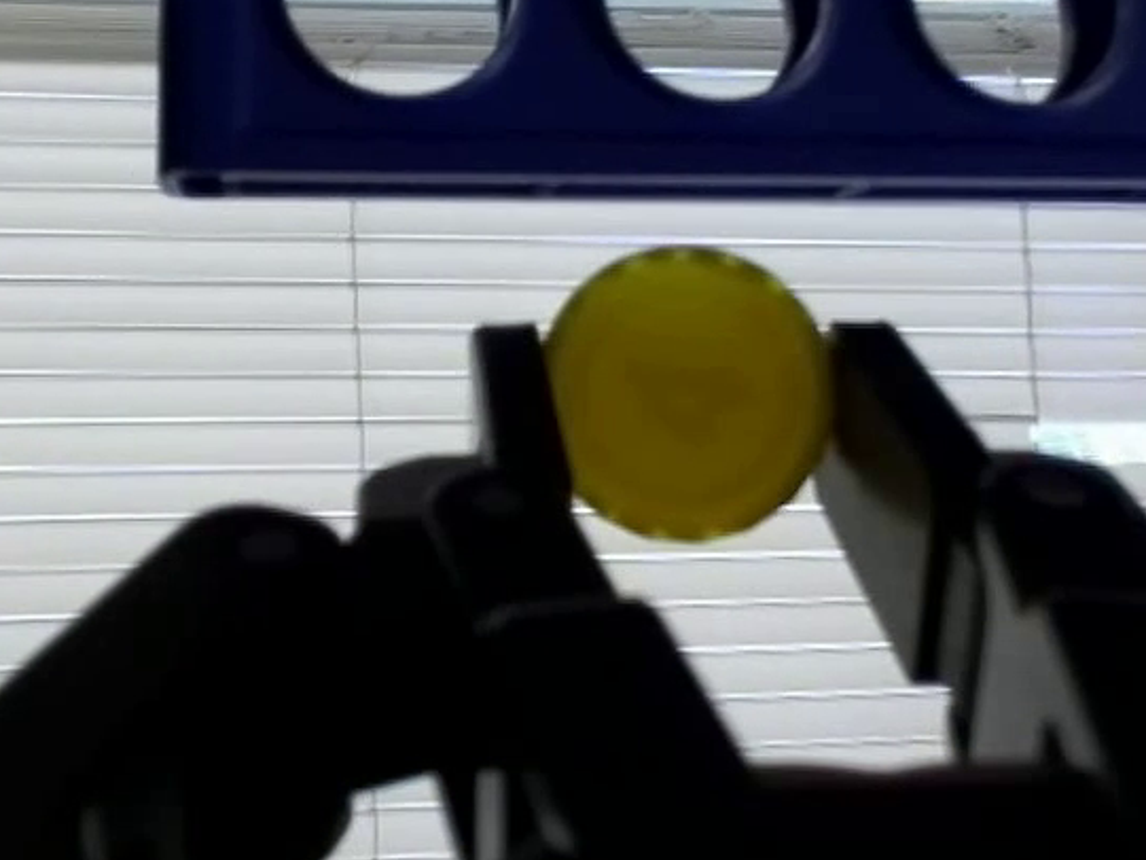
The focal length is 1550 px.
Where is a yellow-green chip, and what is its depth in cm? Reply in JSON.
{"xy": [683, 337], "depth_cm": 15.8}
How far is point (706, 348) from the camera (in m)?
0.16
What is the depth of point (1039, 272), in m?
0.76
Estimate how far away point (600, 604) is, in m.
0.10
